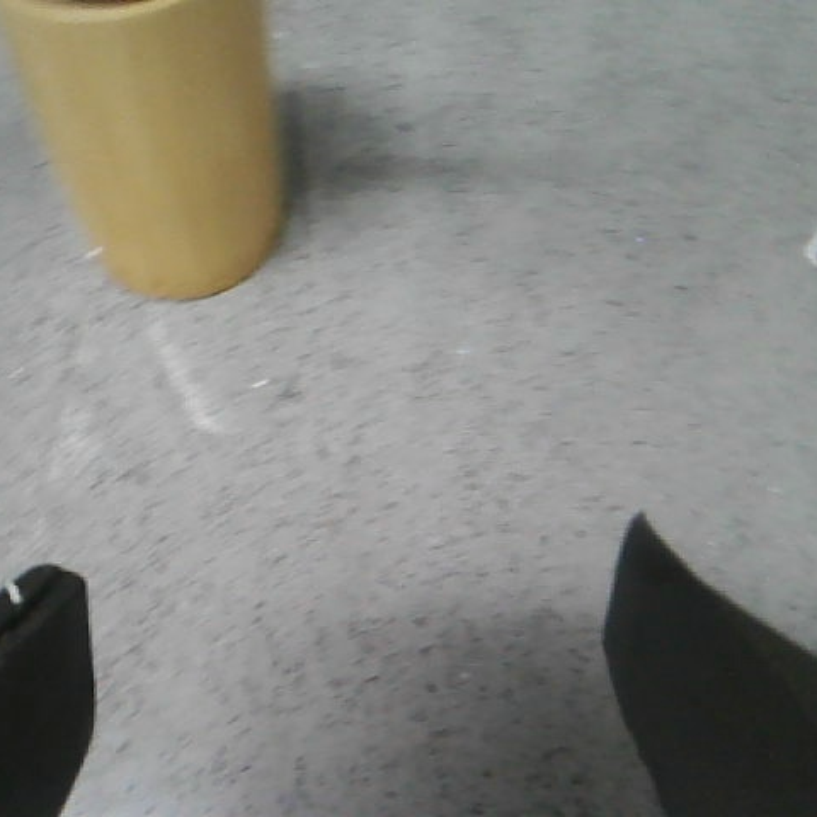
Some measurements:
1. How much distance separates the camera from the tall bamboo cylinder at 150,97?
0.237 metres
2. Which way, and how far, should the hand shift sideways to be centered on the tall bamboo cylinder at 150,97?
Left: 0.054 metres
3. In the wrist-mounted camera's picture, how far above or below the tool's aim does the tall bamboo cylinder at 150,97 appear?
Up: 0.064 metres
